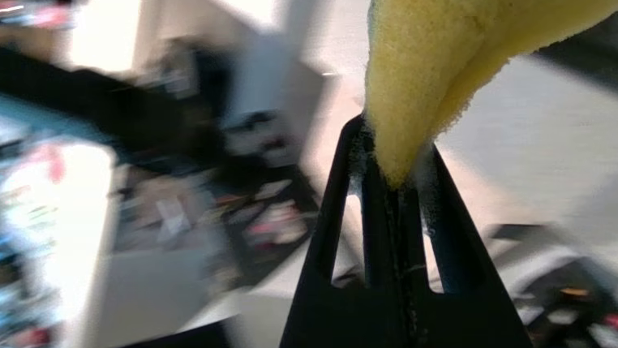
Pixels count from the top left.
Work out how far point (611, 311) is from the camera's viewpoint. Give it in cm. 97.2 cm or so.
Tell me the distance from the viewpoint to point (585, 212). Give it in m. 0.345 m or so.
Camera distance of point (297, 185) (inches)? Roughly 26.2 in from the viewpoint.
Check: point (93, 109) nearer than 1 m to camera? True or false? true
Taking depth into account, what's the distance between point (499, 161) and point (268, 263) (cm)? Roughly 32.9 cm in a straight line.
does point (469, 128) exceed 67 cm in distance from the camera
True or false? false
